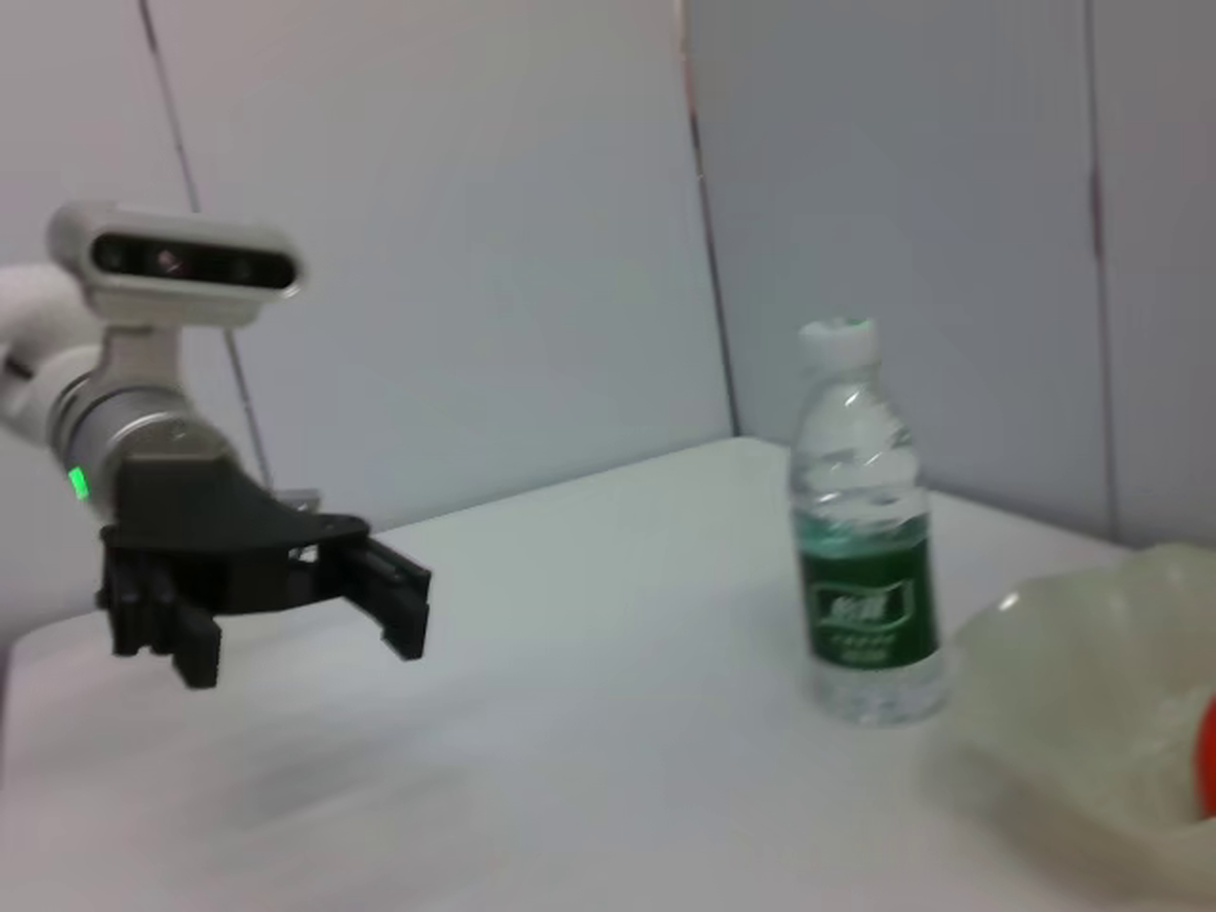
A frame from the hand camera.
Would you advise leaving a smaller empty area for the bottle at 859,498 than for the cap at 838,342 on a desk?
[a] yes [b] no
b
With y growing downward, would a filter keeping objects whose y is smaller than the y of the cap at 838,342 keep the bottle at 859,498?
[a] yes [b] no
b
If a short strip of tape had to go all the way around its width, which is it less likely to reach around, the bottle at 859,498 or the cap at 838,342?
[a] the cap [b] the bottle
b
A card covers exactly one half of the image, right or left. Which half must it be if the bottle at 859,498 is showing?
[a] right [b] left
b
